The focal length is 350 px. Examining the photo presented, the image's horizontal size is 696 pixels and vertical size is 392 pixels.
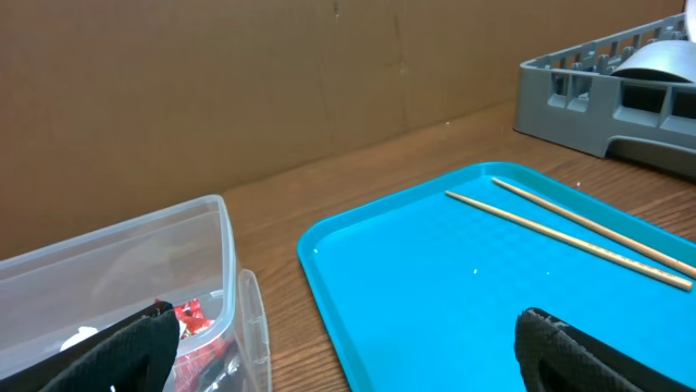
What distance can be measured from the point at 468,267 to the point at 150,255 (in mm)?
306

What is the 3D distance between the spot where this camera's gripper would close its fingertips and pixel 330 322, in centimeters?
21.2

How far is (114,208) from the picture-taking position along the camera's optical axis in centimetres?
55.9

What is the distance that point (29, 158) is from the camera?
49.4cm

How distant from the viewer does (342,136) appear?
2.053 ft

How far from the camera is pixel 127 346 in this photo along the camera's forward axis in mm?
74

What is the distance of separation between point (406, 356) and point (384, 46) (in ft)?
1.590

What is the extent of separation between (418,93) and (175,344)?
2.004 feet

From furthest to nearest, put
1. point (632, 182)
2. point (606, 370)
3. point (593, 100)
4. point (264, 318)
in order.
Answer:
1. point (593, 100)
2. point (632, 182)
3. point (264, 318)
4. point (606, 370)

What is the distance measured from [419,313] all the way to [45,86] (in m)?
0.549

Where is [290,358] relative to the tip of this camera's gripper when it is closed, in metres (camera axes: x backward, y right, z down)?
(-0.191, -0.046, 0.098)

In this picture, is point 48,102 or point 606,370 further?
point 48,102

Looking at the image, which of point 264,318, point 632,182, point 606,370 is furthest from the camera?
point 632,182

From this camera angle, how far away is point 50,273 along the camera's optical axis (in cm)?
31.8

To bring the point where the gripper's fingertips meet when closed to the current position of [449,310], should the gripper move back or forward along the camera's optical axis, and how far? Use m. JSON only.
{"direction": "forward", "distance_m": 0.200}

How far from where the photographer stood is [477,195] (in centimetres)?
43.4

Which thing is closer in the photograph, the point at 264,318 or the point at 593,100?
the point at 264,318

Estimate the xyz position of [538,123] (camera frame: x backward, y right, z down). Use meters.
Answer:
(-0.556, 0.301, -0.116)

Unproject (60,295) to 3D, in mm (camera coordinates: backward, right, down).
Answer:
(-331, -273, 93)

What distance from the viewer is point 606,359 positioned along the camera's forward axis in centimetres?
6.6

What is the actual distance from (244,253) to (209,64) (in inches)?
11.19

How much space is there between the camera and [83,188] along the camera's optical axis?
0.532 metres

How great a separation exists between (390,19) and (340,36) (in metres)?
0.088

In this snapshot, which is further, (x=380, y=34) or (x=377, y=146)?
(x=377, y=146)

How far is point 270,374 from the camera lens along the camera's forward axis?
27.5cm

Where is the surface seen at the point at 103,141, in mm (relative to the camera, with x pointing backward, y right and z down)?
(-513, -359, -82)

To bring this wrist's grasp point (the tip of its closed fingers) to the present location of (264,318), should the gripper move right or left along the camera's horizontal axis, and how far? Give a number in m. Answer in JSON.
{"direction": "left", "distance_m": 0.076}
